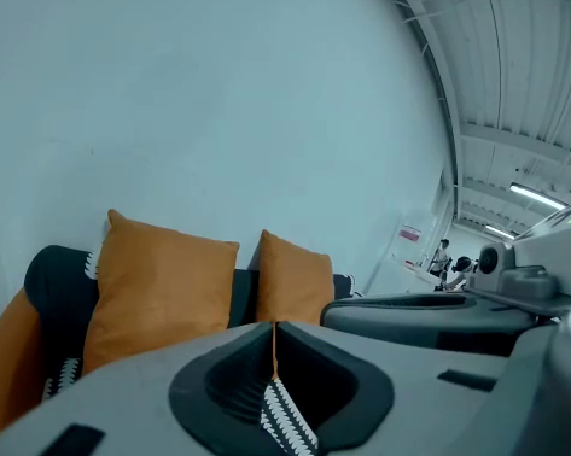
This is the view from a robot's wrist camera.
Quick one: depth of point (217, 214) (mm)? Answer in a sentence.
The camera sees point (217, 214) at a depth of 584 mm.
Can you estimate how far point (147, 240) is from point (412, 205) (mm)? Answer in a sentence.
The distance separating point (412, 205) and point (147, 240) is roughly 1980 mm.
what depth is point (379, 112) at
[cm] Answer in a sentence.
The depth of point (379, 112) is 91.0 cm.
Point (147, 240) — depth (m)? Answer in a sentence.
The estimated depth of point (147, 240) from the camera is 0.357 m.
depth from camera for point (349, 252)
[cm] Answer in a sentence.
Point (349, 252) sits 114.7 cm from the camera.
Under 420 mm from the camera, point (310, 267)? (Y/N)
N.
